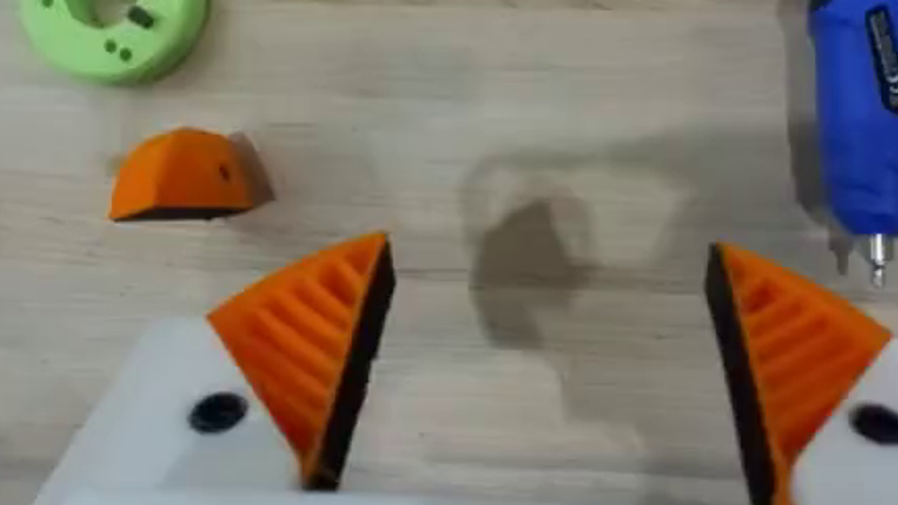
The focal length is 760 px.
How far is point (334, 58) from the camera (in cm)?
38.3
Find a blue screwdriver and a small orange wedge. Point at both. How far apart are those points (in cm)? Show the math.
Blue screwdriver: at (872, 30), depth: about 32.3 cm
Small orange wedge: at (178, 176), depth: about 32.1 cm
Difference across the image: about 30.1 cm
Depth difference = 32.3 - 32.1 = 0.2 cm
Straight-line distance = sqrt(difference across the image^2 + depth difference^2) = sqrt(30.1^2 + 0.2^2) = 30.1 cm
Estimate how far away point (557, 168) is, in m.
0.374
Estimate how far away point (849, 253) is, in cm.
36.4
